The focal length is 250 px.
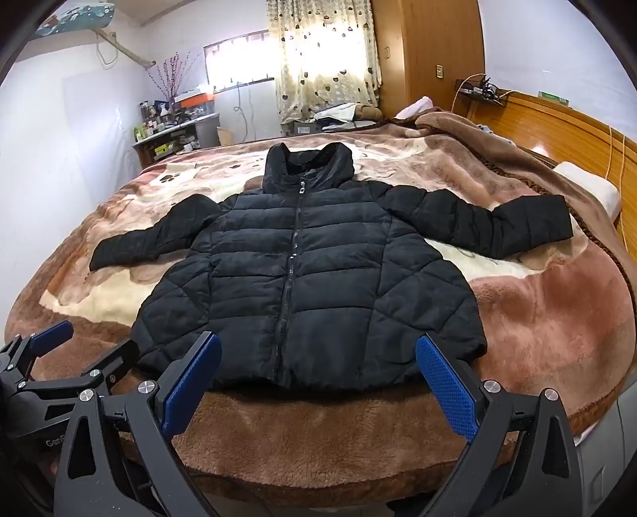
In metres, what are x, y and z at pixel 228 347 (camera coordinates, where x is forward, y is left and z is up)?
(0.277, 0.108, -0.098)

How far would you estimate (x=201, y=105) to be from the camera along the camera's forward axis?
1673 millimetres

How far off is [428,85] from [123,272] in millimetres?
1640

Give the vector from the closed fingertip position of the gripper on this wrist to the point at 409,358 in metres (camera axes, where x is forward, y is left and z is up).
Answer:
(0.102, -0.094, -0.058)

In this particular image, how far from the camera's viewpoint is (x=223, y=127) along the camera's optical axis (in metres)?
1.930

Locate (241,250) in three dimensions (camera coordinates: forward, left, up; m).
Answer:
(0.449, 0.143, 0.032)

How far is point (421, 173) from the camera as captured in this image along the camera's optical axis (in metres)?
0.711

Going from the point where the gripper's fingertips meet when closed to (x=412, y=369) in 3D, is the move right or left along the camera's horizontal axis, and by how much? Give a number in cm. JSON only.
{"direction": "right", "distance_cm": 9.5}

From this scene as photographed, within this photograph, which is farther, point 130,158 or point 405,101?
point 130,158

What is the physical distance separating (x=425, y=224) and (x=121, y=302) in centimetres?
65.4

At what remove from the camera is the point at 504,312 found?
11.73 inches

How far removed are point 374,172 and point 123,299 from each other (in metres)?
0.780

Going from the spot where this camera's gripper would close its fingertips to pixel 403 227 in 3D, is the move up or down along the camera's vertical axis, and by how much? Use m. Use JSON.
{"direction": "up", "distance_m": 0.115}

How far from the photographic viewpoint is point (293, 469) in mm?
187

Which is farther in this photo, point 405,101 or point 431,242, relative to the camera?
point 405,101

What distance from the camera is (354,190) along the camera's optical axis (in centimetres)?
57.6

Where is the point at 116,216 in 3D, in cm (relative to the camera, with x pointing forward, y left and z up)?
(70.3, 77.6, 19.8)

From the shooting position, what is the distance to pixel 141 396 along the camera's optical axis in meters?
0.061

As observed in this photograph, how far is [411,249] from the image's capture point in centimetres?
38.4

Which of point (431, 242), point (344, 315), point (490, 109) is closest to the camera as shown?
point (344, 315)

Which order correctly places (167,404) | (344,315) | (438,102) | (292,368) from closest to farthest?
(167,404) < (292,368) < (344,315) < (438,102)

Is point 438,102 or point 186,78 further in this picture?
point 186,78

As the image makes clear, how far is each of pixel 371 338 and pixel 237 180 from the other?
0.773m

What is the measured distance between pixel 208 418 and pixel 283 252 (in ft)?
0.999

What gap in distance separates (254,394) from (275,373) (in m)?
0.053

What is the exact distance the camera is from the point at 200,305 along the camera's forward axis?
13.39 inches

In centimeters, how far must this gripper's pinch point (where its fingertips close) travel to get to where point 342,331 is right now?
15.4
